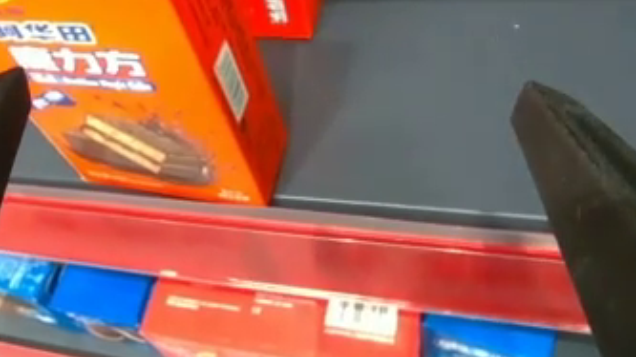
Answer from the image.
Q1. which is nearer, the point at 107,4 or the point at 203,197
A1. The point at 107,4 is closer to the camera.

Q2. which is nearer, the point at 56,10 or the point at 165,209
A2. The point at 56,10 is closer to the camera.

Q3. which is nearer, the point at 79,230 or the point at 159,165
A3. The point at 159,165 is closer to the camera.

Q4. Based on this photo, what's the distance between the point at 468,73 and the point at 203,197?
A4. Straight line: 14.3 centimetres.

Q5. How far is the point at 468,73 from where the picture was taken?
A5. Around 31.7 centimetres.

